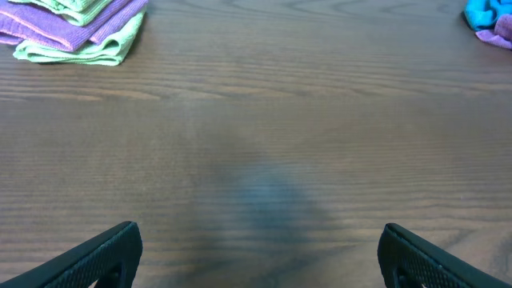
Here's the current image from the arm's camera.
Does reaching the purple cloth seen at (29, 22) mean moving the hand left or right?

Left.

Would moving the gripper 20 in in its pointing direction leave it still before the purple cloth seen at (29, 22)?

No.

